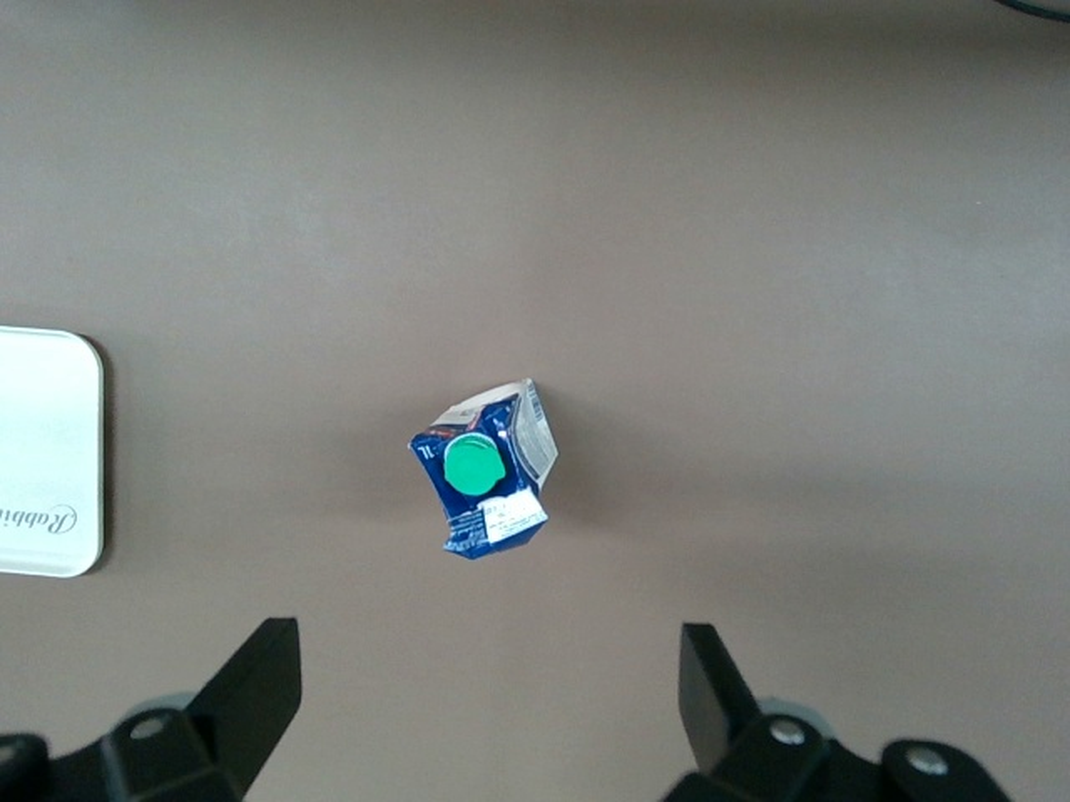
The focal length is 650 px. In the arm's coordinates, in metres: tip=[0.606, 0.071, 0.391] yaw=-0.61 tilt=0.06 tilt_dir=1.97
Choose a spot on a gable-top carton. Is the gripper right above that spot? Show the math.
Gable-top carton: at (485, 473)
Going straight down, the gripper lands at: (541, 446)
Gap right in the image ≈ -0.026 m
Gap up in the image ≈ 0.006 m (measured parallel to the ground, though from here the point appears below the landing spot)
Image right, in the arm's axes = (cos(yaw), sin(yaw)) = (cos(-0.61), sin(-0.61)) = (0.820, -0.573)
Image up, in the arm's axes = (-sin(yaw), cos(yaw)) = (0.573, 0.820)
Move = gap right × image right + gap up × image up = -0.026 × (0.820, -0.573) + 0.006 × (0.573, 0.820) = (-0.018, 0.020) m
Goal = tip + move = (0.606, 0.071) + (-0.018, 0.020) = (0.588, 0.091) m
Distance to move = √((-0.018)² + 0.020²) = 0.027 m
Lined up (within 0.02 m)? 0.027 ≥ 0.02, so no
